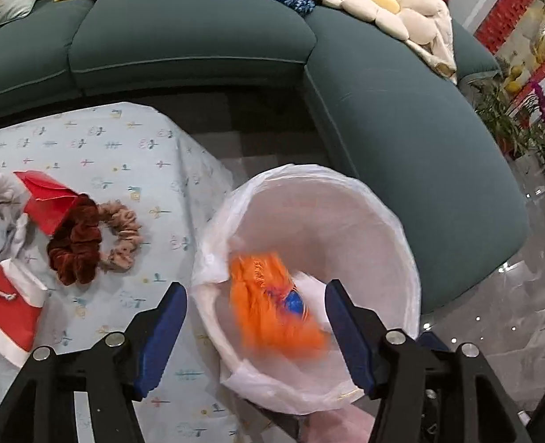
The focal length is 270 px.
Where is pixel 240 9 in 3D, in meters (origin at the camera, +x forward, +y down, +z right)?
(0.612, -0.612, -0.080)

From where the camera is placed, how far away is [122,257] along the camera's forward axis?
0.23 m

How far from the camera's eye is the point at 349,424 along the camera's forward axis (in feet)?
0.87

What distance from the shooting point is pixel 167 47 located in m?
0.55

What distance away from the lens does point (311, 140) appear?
1.02 meters

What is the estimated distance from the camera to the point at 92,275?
205mm

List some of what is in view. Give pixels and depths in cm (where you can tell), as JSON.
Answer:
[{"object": "red box", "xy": [45, 199]}, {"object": "white bag", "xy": [381, 209], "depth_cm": 32.0}, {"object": "patterned tablecloth", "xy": [112, 164], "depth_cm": 27.6}, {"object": "blurred orange wrapper", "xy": [271, 306]}, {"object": "dark green sofa", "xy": [191, 40], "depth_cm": 56.4}]

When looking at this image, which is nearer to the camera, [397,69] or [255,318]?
[255,318]

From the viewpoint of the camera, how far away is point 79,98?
632 mm

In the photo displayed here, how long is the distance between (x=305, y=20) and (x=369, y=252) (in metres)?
0.81

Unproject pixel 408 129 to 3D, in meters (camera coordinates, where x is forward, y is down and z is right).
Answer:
(0.551, -0.211, 0.321)

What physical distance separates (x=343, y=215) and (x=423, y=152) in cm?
33.6

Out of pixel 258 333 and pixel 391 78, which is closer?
pixel 258 333

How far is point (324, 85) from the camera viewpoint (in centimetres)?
65.0

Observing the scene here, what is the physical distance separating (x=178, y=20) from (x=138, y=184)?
21.94 inches

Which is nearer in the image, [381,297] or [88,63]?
[381,297]

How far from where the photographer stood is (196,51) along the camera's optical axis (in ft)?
1.93

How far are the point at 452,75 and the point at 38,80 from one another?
149.7cm
